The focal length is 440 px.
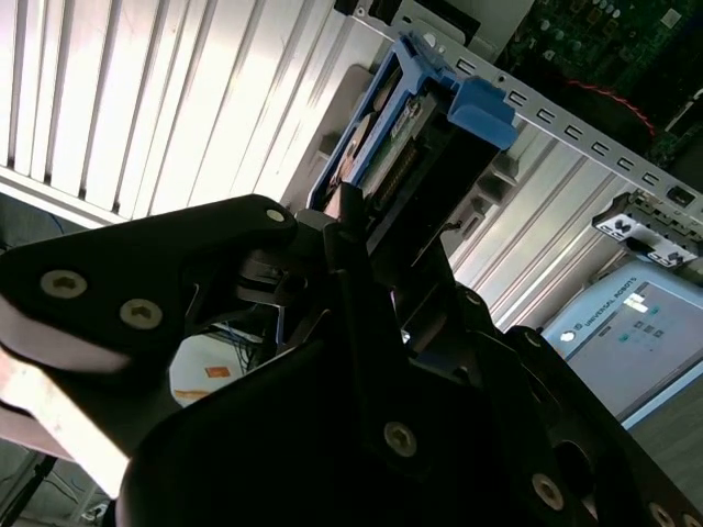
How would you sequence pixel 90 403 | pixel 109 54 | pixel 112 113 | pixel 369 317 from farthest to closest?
pixel 112 113 > pixel 109 54 > pixel 369 317 > pixel 90 403

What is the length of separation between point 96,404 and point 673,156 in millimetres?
530

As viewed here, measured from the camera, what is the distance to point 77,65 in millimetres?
424

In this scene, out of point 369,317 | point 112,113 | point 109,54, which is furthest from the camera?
point 112,113

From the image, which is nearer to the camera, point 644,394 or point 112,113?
point 112,113

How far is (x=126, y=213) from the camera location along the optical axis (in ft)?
1.695

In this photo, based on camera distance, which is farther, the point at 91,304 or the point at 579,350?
the point at 579,350

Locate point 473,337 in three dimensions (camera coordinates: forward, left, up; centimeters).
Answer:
(10.2, -2.9, -1.8)

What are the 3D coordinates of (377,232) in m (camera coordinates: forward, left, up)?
(0.131, -0.008, 0.009)

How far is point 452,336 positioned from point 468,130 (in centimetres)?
5.4

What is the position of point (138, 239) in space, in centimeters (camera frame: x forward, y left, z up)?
(8.3, 4.1, 0.4)

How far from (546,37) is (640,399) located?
521 mm

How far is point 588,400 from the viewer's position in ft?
0.341

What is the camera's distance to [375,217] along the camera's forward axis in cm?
13.3

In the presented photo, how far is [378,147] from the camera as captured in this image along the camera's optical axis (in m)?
0.165

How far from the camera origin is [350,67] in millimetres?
412

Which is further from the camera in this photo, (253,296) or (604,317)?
(604,317)

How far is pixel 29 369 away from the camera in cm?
6.7

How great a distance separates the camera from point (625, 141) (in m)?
0.285

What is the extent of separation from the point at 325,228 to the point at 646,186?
27.1cm

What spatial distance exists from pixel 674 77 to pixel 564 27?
0.099 metres

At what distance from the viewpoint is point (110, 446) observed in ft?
0.203

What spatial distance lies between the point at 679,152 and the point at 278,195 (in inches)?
16.34
